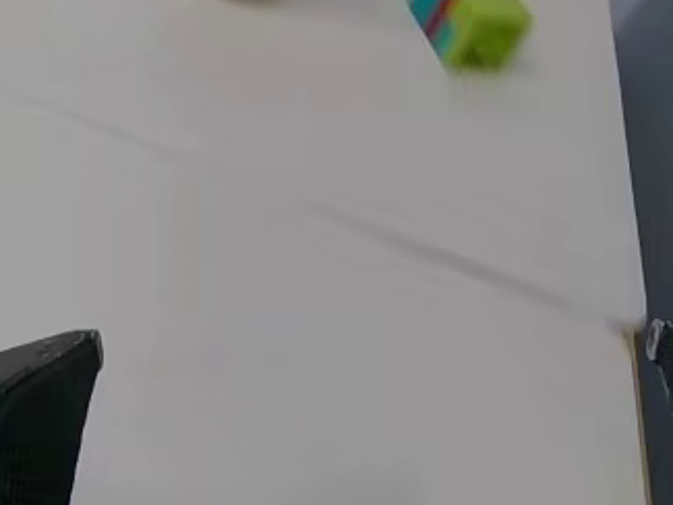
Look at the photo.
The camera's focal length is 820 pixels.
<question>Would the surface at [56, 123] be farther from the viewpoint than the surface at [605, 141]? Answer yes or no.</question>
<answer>no</answer>
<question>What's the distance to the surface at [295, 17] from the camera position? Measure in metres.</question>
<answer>The surface at [295, 17] sits about 0.378 m away.</answer>
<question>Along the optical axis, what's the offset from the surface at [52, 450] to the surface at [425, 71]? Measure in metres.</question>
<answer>About 0.311 m further away.</answer>
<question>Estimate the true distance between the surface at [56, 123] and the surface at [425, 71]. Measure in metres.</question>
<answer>About 0.183 m apart.</answer>
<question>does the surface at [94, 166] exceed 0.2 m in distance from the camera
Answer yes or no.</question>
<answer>yes</answer>
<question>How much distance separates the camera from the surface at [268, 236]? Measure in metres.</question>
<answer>It's 0.292 m away.</answer>
